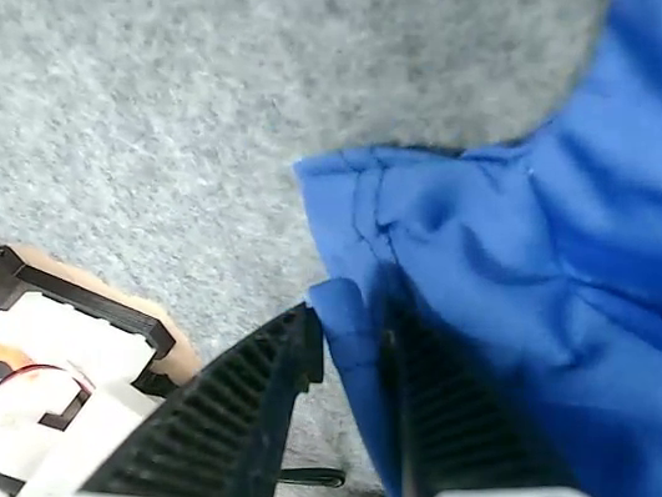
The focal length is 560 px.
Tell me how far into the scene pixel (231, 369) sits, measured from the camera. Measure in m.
0.111 m

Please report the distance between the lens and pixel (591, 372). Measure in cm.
10.5 cm

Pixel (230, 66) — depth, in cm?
11.7 cm

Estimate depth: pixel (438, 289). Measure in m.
0.117 m

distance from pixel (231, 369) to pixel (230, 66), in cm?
6.1 cm

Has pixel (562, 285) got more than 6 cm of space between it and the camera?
yes

